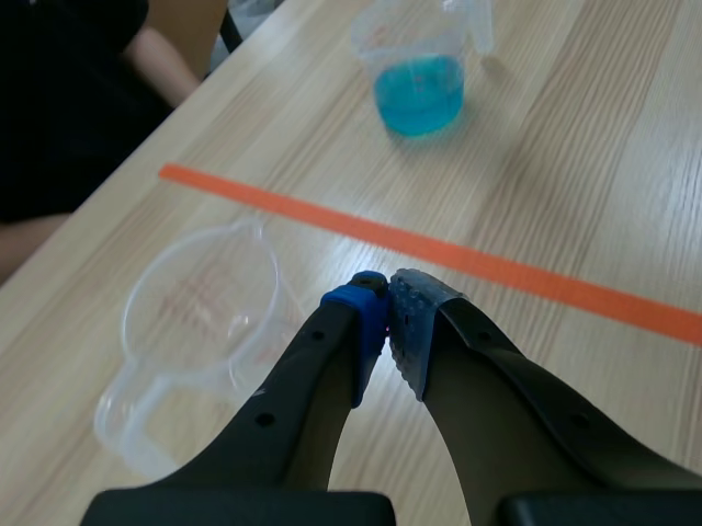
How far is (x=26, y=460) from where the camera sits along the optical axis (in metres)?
0.304

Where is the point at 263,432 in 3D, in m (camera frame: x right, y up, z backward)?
(-0.013, -0.024, -0.064)

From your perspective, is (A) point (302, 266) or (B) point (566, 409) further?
(A) point (302, 266)

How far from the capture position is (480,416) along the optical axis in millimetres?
84

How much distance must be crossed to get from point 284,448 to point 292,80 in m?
0.494

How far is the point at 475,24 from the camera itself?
0.378 m

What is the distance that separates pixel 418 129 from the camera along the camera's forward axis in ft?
1.209

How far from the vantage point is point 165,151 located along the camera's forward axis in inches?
18.72

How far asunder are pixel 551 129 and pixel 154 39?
69.6cm

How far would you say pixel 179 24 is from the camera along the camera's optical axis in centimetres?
124.1

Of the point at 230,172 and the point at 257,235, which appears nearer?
the point at 257,235

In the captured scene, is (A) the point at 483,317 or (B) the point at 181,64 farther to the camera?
(B) the point at 181,64

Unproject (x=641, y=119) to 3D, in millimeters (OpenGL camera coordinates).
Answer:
(220, 117, -327)

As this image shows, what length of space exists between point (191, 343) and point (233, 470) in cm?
28.8

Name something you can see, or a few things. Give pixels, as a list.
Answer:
- empty beaker (202, 319)

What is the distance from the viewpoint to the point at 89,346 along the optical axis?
348 mm

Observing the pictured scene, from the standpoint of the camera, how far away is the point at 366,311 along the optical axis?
106 millimetres

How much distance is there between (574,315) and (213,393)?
239 mm
